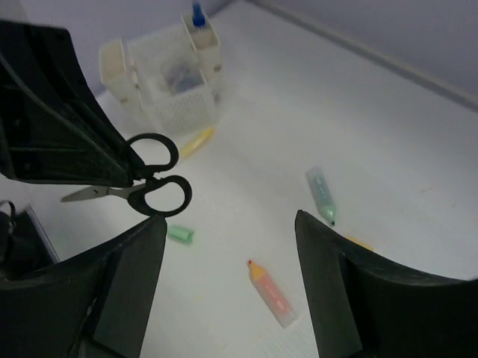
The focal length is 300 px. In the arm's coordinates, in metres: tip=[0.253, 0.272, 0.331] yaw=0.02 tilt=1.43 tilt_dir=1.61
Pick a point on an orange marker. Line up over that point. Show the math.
Orange marker: at (267, 289)
Where the gripper would land: (270, 309)
Gap right in the image ≈ -0.001 m
Gap up in the image ≈ 0.027 m
Image right, in the arm's axes = (cos(yaw), sin(yaw)) = (cos(0.02), sin(0.02)) = (1.000, 0.020)
Image up, in the arm's axes = (-sin(yaw), cos(yaw)) = (-0.020, 1.000)
Move = gap right × image right + gap up × image up = -0.001 × (1.000, 0.020) + 0.027 × (-0.020, 1.000) = (-0.002, 0.027) m
Target = tip + move = (0.253, 0.272) + (-0.002, 0.027) = (0.251, 0.299) m
Length of the move = √((-0.002)² + 0.027²) = 0.027 m
Lined up before moving (within 0.02 m)? 0.027 ≥ 0.02, so no
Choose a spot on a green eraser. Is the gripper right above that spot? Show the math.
Green eraser: at (178, 233)
Where the gripper would land: (270, 309)
Gap right in the image ≈ -0.139 m
Gap up in the image ≈ 0.115 m
Image right, in the arm's axes = (cos(yaw), sin(yaw)) = (cos(0.02), sin(0.02)) = (1.000, 0.020)
Image up, in the arm's axes = (-sin(yaw), cos(yaw)) = (-0.020, 1.000)
Move = gap right × image right + gap up × image up = -0.139 × (1.000, 0.020) + 0.115 × (-0.020, 1.000) = (-0.141, 0.112) m
Target = tip + move = (0.253, 0.272) + (-0.141, 0.112) = (0.112, 0.384) m
Length of the move = √((-0.141)² + 0.112²) = 0.180 m
Lined up (within 0.02 m)? 0.180 ≥ 0.02, so no
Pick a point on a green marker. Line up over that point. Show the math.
Green marker: at (323, 197)
Where the gripper would land: (270, 309)
Gap right in the image ≈ 0.094 m
Gap up in the image ≈ 0.161 m
Image right, in the arm's axes = (cos(yaw), sin(yaw)) = (cos(0.02), sin(0.02)) = (1.000, 0.020)
Image up, in the arm's axes = (-sin(yaw), cos(yaw)) = (-0.020, 1.000)
Move = gap right × image right + gap up × image up = 0.094 × (1.000, 0.020) + 0.161 × (-0.020, 1.000) = (0.091, 0.163) m
Target = tip + move = (0.253, 0.272) + (0.091, 0.163) = (0.344, 0.435) m
Length of the move = √(0.091² + 0.163²) = 0.187 m
Lined up before moving (within 0.02 m)? 0.187 ≥ 0.02, so no
